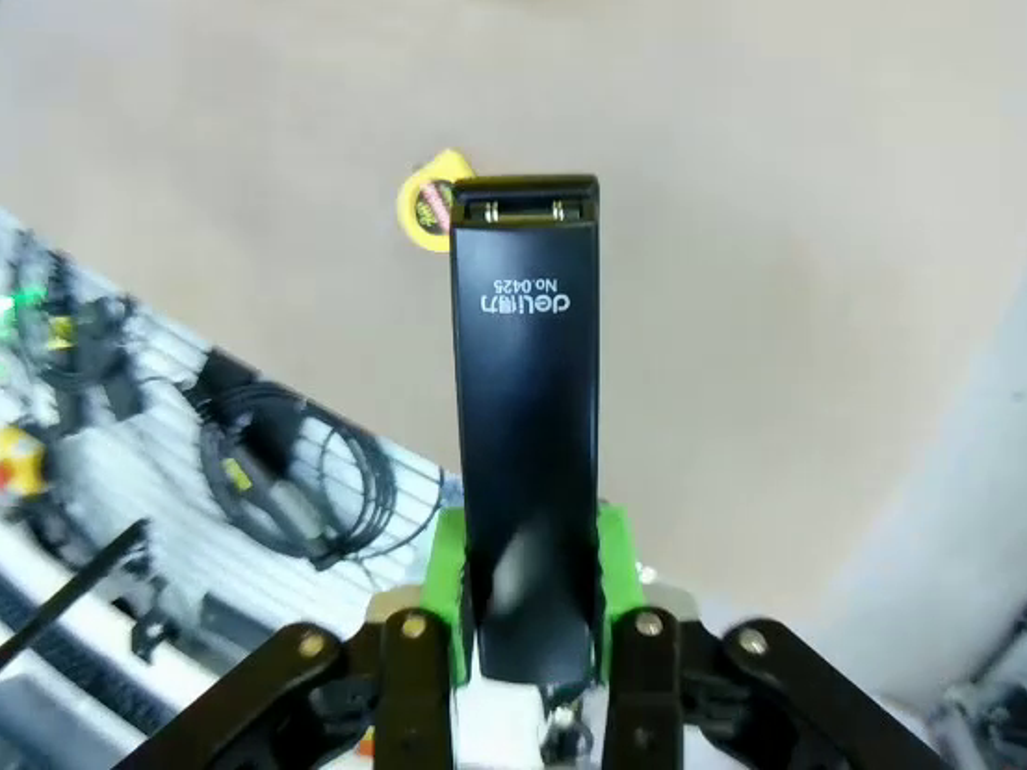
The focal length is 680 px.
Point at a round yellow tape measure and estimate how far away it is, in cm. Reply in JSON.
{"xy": [426, 193], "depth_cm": 44.6}
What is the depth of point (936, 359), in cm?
44.4
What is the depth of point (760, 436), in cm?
48.0
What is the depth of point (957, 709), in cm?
139.8
